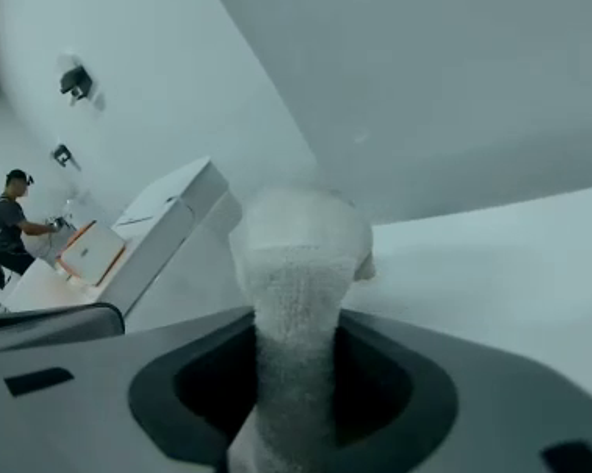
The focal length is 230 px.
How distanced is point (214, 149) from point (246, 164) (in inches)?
5.11

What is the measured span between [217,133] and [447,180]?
0.706m

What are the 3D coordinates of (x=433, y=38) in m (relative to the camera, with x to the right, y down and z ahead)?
(0.089, -0.122, 0.105)

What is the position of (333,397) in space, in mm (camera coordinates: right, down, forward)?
(15, 68, 92)

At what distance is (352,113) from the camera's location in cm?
16.7

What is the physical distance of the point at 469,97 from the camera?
0.407 ft

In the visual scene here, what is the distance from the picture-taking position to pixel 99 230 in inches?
12.68

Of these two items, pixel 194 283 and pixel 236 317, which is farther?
pixel 194 283

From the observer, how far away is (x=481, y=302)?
4.72 inches

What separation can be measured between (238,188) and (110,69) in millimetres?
704

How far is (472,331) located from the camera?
0.379 ft

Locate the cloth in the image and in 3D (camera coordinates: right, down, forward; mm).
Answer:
(297,252), at (1, 6, 89)

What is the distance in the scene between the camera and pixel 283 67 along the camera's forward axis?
15.6 centimetres

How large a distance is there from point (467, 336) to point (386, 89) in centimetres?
16.8

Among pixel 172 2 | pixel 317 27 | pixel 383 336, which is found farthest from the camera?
pixel 172 2

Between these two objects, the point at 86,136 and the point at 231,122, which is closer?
the point at 231,122

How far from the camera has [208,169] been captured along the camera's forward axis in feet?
1.498

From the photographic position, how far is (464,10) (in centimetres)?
8.4
